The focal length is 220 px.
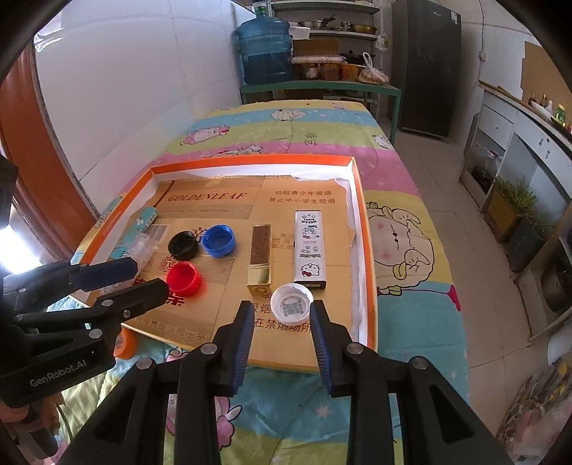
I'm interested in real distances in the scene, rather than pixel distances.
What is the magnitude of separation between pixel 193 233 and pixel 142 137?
348 mm

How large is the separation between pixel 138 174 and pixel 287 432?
0.478 metres

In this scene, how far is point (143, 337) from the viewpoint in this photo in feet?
0.500

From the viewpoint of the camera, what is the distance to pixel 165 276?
0.190 metres

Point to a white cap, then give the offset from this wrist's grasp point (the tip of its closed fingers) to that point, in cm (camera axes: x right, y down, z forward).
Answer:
(291,304), offset (0.5, 0.4, 2.8)

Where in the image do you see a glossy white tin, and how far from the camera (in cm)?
(309, 247), 18.2 cm

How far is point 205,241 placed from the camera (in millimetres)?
195

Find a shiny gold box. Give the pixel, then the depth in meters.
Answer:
(260, 259), 0.170 meters

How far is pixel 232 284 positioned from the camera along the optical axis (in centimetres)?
18.0

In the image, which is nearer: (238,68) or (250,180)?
(250,180)

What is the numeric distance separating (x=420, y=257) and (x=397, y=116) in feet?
3.622

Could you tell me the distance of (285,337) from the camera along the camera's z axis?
0.490 feet

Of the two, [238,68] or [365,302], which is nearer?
[365,302]

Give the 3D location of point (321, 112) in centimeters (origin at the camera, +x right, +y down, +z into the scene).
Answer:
(9.5, -34.3, 46.7)

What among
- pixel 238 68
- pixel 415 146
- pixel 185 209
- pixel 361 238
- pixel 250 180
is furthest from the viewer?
pixel 415 146

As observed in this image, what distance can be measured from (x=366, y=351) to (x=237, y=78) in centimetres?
119.3

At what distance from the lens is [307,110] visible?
1.598 feet

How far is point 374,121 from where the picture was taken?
1.396 ft

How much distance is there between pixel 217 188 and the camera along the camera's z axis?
27.3cm

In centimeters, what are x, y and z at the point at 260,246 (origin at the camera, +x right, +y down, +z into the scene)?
(-1.9, -0.2, 17.8)
